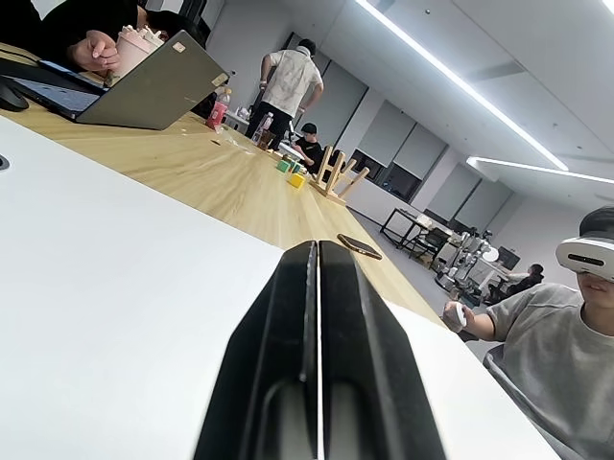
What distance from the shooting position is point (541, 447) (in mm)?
396

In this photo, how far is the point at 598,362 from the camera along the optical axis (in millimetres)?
668

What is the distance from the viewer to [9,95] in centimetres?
38.6

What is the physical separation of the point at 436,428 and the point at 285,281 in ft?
0.139

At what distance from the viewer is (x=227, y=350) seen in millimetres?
63

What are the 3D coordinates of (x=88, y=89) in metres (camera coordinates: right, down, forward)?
(-0.550, -0.380, 0.720)

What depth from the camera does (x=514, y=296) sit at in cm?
92.1

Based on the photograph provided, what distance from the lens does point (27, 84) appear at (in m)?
0.464

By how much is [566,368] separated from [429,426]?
942 mm

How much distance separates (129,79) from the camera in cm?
47.9

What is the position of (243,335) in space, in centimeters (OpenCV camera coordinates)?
(-1.5, 2.1, 6.4)

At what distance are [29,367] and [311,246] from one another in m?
0.155

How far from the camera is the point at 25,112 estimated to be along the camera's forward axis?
408mm

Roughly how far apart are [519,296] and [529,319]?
9.0cm

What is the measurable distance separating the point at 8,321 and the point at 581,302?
1.053m

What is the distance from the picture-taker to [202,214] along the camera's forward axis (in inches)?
16.39

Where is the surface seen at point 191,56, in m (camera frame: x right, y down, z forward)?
(-0.219, -0.344, 0.538)
